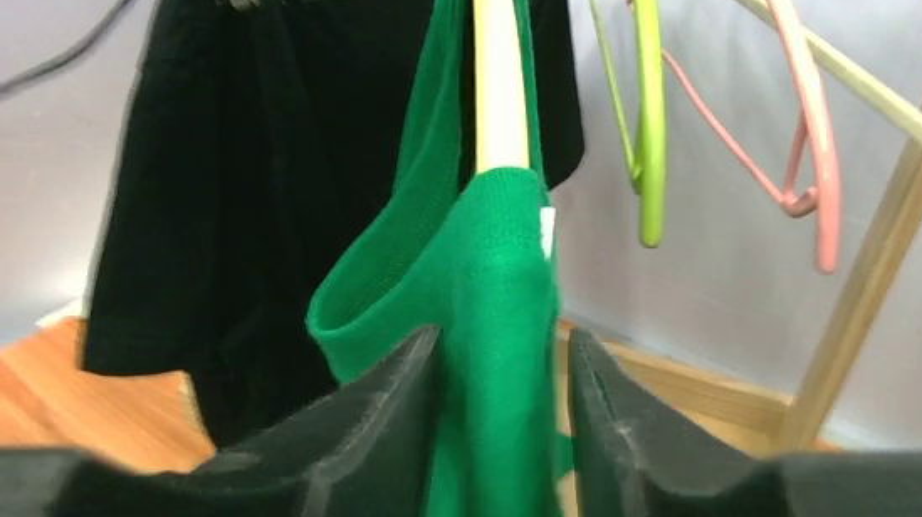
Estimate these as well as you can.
The gripper's remaining advance to be level with the green t-shirt at x=457, y=261 is 8mm.
Only counting the approach direction, the black t-shirt at x=266, y=111 is forward of the fingertip plane by 216mm.
Centering the tool tip on the black t-shirt at x=266, y=111 calls for a sideways translation of 143mm to the left.
